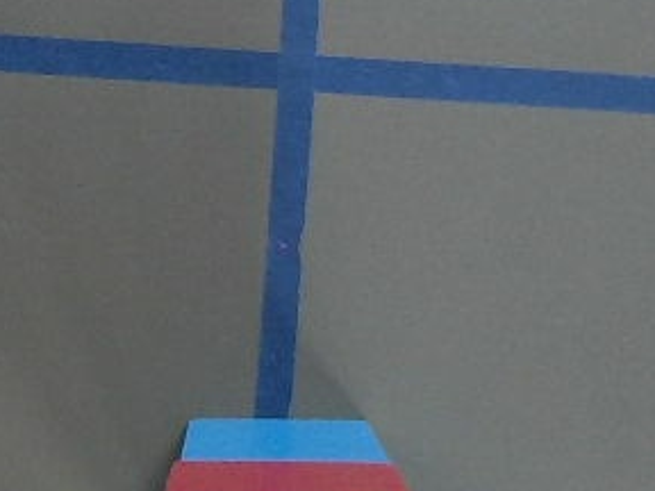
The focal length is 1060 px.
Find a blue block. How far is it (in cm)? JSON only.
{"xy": [212, 439], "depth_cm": 26.7}
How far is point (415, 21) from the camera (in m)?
0.29
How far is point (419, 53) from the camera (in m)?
0.29
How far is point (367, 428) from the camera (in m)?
0.28
